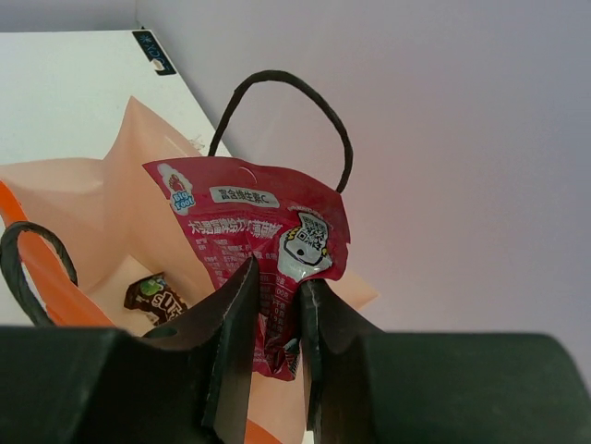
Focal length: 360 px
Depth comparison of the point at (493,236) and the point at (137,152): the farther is the point at (493,236).
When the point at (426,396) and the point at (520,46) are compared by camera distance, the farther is the point at (520,46).
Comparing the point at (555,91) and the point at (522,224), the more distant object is the point at (522,224).
